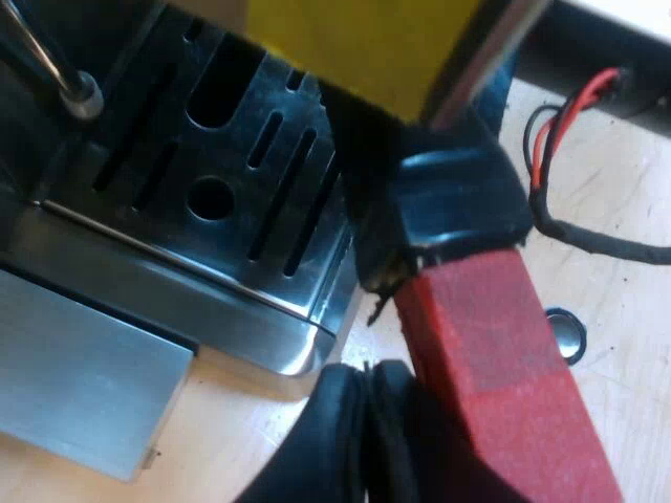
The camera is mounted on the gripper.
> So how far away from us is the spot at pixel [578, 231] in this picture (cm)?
35.9 centimeters.
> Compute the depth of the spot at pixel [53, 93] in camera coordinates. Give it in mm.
216 millimeters.
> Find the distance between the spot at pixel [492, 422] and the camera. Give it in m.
0.106 meters.
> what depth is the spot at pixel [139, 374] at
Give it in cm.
23.4 centimeters.
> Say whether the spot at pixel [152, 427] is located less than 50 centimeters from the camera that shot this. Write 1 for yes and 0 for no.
1
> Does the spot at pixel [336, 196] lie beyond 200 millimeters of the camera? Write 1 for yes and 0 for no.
1
